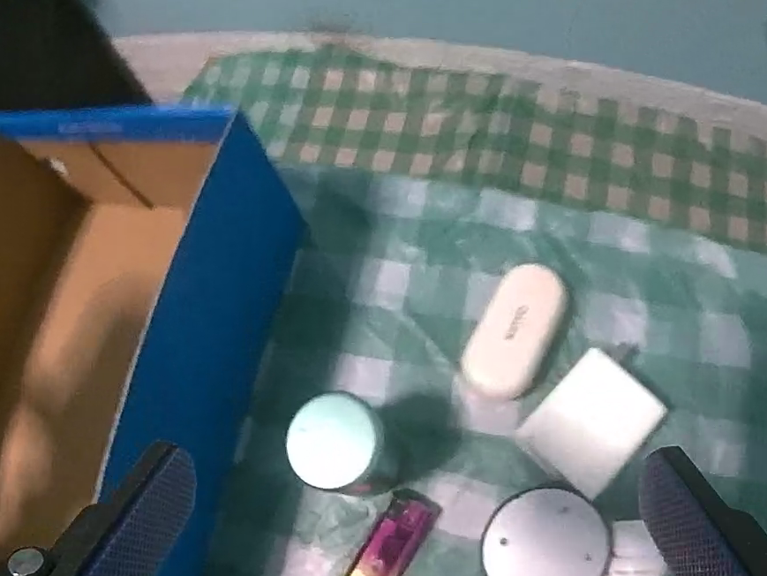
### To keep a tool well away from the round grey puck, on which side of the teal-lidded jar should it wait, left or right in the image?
left

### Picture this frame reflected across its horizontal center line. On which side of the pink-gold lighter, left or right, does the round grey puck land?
right

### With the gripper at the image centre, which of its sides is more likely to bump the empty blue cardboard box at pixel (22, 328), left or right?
left

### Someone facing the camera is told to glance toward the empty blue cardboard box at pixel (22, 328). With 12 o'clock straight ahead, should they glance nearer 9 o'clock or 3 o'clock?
3 o'clock

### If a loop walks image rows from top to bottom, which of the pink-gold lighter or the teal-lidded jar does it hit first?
the teal-lidded jar

